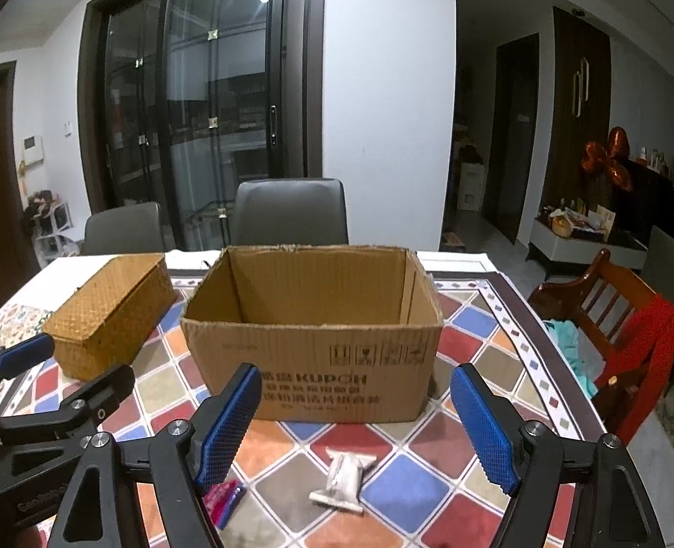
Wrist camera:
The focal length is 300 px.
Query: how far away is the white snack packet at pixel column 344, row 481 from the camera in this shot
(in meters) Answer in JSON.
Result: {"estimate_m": 0.23}
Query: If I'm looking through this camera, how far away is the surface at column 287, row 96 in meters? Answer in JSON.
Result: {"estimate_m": 1.25}
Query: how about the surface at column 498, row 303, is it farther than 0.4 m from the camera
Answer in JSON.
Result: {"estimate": true}
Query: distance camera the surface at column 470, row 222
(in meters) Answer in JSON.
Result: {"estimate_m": 3.00}
